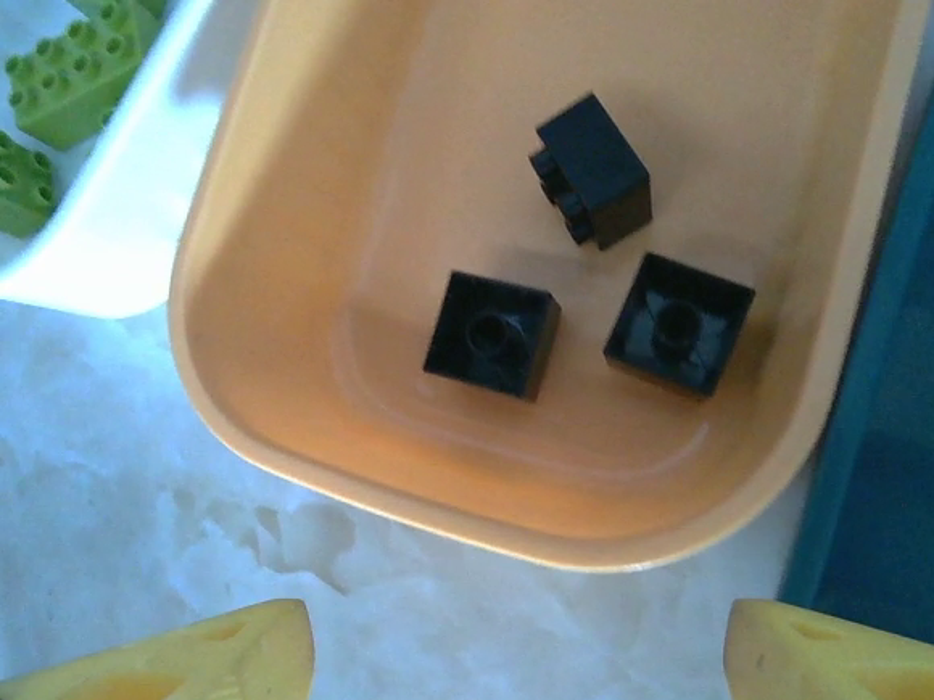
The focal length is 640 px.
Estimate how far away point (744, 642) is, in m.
0.086
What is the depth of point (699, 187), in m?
0.198
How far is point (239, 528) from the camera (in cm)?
22.5
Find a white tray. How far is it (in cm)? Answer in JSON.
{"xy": [99, 261], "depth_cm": 20.0}
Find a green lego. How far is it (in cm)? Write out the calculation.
Location: (26, 172)
Endpoints: (28, 150), (28, 235)
Apparent span = 235 − 150 = 85 px
Actual span ≈ 3.4 cm
Depth = focal length × actual span / apparent span = 640 × 3.4 / 85 = 25.6 cm
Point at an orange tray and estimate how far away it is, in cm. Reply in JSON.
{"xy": [371, 172], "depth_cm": 22.1}
